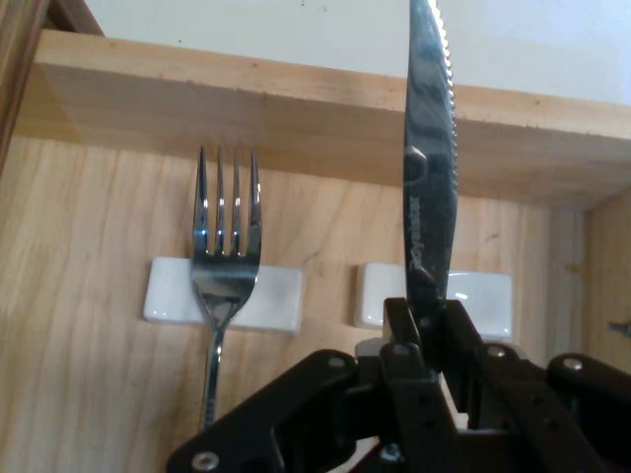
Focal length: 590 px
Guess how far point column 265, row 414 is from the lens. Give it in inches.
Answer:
4.5 in
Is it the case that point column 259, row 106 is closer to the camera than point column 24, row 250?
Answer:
Yes
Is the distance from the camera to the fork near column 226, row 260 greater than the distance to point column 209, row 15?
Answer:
No
